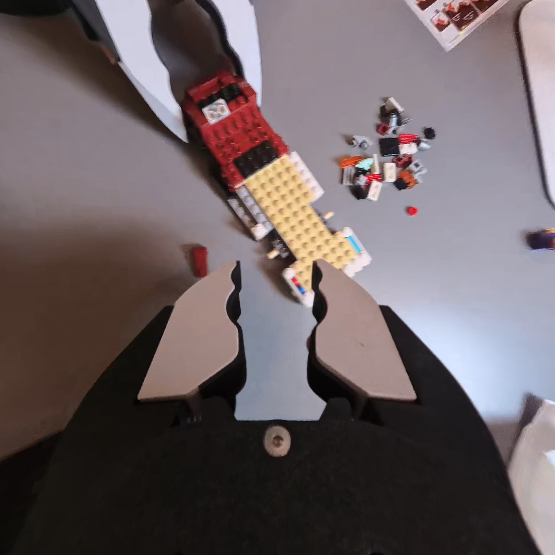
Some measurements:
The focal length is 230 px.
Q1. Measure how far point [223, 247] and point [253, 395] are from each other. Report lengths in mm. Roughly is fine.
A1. 123

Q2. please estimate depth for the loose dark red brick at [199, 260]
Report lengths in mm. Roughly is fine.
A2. 184

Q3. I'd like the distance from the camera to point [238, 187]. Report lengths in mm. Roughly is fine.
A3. 177

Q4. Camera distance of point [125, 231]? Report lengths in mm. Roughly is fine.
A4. 185

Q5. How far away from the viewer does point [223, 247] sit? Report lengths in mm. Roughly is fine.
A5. 193

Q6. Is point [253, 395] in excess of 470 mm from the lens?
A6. No

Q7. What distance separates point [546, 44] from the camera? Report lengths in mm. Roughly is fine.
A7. 237

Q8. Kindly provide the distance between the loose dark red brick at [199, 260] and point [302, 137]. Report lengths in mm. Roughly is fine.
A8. 141

